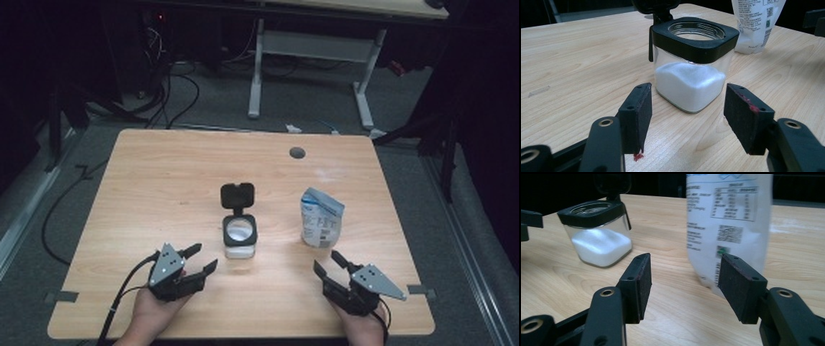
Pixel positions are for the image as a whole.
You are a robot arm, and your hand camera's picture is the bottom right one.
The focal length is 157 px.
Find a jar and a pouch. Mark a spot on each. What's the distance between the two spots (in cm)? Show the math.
Jar: pixel (597, 233), depth ≈ 20.9 cm
Pouch: pixel (729, 220), depth ≈ 13.9 cm
Difference across the image ≈ 15.1 cm
Depth difference = 20.9 − 13.9 = 7.0 cm
Distance = √(difference across the image² + depth difference²) = √(15.1² + 7.0²) = 16.6 cm
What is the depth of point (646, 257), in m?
0.101
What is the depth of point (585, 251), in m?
0.227
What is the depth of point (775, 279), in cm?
19.6
